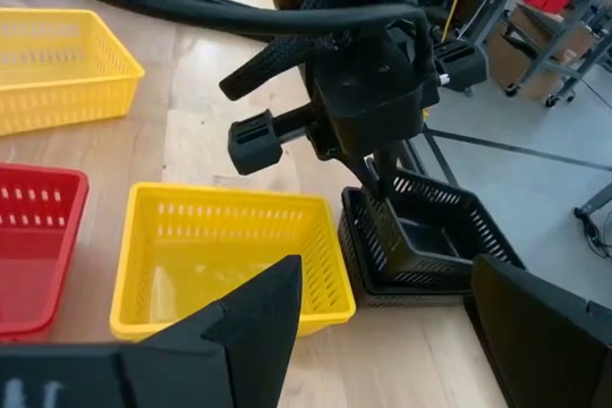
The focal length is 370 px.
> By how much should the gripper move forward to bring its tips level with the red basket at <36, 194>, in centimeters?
Still 13.9 cm.
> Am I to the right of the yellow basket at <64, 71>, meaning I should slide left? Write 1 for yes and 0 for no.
1
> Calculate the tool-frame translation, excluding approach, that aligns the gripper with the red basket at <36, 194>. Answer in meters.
The sideways and vertical offset from the gripper's axis to the red basket at <36, 194> is 0.224 m to the left and 0.024 m down.
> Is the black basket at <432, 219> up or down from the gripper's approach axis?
In gripper coordinates, pointing straight at the black basket at <432, 219> requires the gripper to move down.
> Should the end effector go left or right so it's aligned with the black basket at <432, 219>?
The answer is right.
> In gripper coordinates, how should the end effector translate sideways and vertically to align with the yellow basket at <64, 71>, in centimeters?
Go 31.2 cm to the left and 5.2 cm up.
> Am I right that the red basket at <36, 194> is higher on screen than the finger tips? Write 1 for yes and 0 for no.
1.
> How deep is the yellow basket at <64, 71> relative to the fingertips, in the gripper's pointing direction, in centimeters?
About 31.0 cm along the axis.
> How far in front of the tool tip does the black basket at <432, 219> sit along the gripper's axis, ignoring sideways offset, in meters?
Approx. 0.286 m.
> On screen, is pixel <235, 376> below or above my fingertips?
Pixel <235, 376> appears below the fingertips in the picture.
